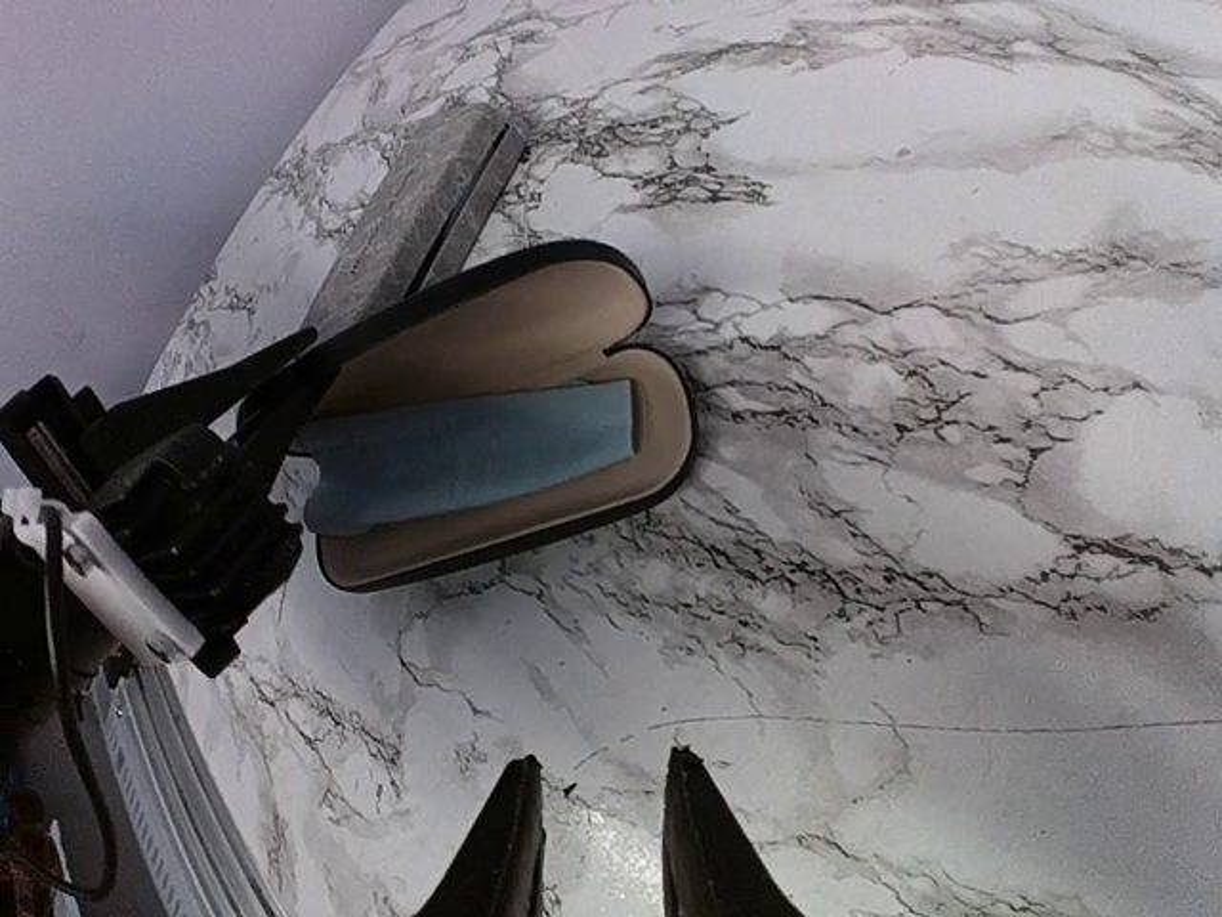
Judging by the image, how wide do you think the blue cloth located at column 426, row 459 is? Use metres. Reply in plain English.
To fit around the blue cloth located at column 426, row 459, the fingers should spread 0.039m.
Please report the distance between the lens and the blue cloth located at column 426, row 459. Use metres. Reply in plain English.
The range from the camera to the blue cloth located at column 426, row 459 is 0.240m.
